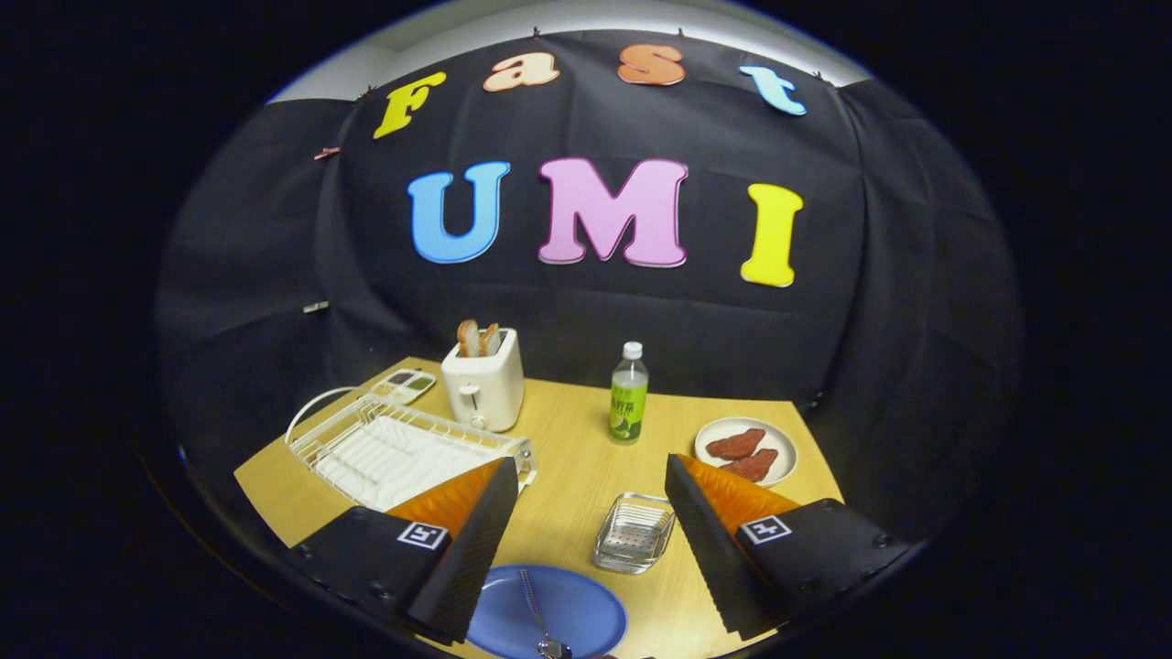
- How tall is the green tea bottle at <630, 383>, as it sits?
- It's 20.5cm tall.
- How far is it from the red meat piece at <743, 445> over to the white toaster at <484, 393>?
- My estimate is 47.5cm.
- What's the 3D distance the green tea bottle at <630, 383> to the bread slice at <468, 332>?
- About 32.7cm.
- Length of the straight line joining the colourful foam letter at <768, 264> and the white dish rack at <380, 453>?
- 97.7cm
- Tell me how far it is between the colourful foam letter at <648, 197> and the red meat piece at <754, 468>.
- Best guess: 65.6cm.
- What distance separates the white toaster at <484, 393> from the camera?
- That's 48.9cm.
